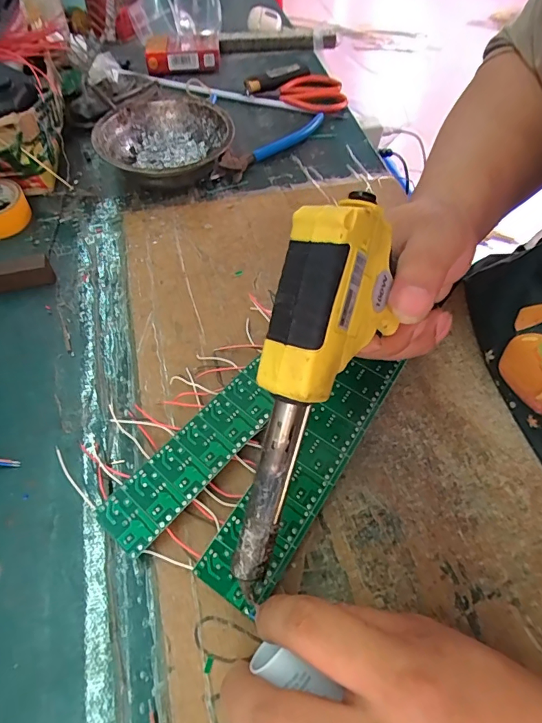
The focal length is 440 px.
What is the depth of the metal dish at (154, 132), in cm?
42.4
